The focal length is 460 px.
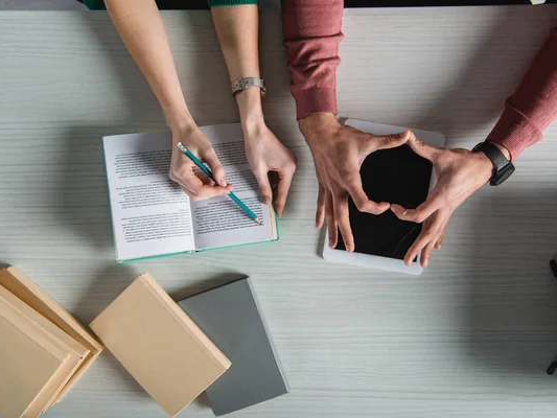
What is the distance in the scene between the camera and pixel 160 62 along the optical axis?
0.81 meters

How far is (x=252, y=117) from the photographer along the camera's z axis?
83 centimetres

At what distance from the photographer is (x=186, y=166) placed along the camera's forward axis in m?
0.80

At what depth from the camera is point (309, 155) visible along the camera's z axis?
2.85ft

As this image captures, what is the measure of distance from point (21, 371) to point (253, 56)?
67 cm

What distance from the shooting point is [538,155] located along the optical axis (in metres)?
0.85

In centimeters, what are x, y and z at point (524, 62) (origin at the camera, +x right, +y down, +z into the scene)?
(45, -27, 84)

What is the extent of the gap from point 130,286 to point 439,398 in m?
0.61

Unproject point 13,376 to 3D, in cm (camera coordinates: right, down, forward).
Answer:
(-45, 28, 79)

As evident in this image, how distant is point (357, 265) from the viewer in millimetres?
865

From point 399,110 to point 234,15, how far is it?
34 centimetres

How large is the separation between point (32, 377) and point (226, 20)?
27.2 inches

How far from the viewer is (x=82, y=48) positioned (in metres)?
0.86

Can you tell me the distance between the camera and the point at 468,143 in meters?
0.86

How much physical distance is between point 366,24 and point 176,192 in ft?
1.53

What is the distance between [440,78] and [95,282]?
74cm

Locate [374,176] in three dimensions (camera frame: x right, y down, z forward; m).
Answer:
(0.18, -0.06, 0.84)

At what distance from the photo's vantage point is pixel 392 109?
2.80 feet
